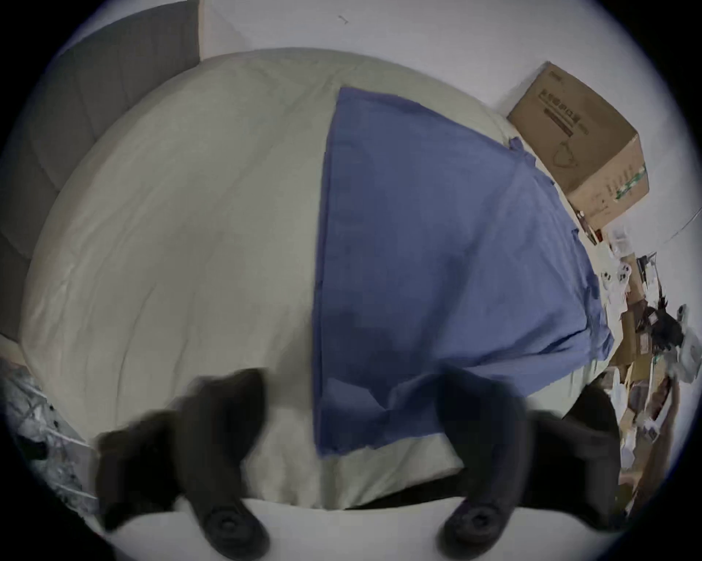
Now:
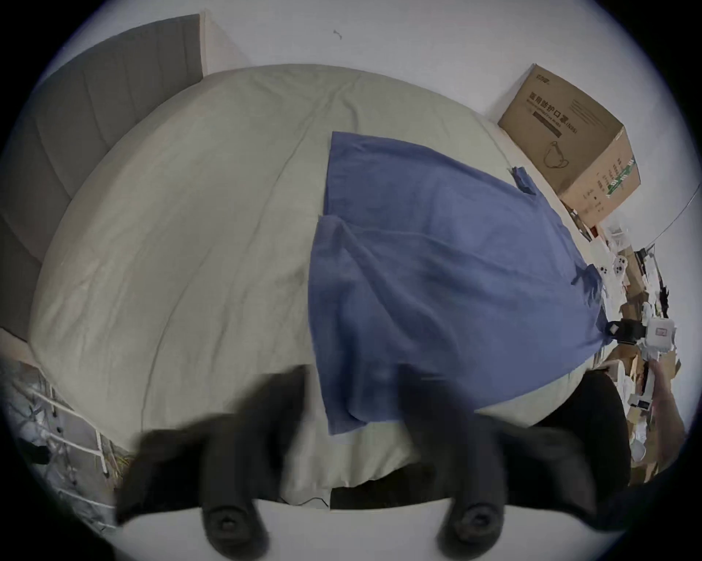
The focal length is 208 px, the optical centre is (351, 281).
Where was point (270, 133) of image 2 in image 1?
[259, 113]
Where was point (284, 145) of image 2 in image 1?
[273, 126]
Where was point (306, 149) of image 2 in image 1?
[298, 130]
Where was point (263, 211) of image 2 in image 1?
[242, 198]
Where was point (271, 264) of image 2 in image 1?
[246, 260]
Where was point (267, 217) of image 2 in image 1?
[246, 204]
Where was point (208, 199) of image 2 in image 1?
[184, 185]
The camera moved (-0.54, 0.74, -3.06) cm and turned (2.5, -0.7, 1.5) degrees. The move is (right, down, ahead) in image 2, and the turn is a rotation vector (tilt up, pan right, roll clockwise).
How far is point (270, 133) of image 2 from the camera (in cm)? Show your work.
Match in image 1: (259, 113)
Lens distortion: too large to triangulate
Depth by eye: about 24.3 cm
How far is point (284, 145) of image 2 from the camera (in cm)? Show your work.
Match in image 1: (273, 126)
Lens distortion: too large to triangulate
Depth by eye: about 23.3 cm
